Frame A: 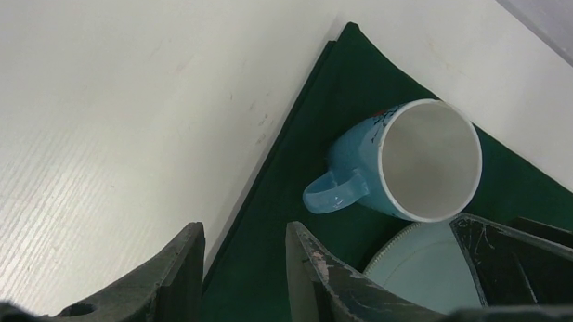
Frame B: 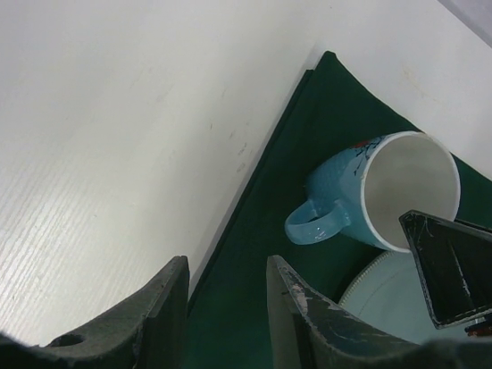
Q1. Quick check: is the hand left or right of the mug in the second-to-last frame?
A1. Left.

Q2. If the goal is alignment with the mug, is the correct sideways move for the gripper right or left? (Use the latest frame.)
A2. Right.

